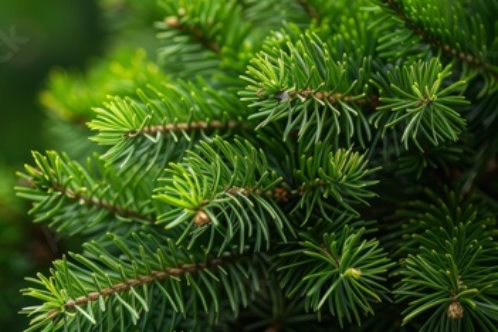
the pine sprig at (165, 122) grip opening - 36 millimetres.
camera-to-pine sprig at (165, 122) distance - 522 millimetres.
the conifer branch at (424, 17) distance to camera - 511 millimetres.
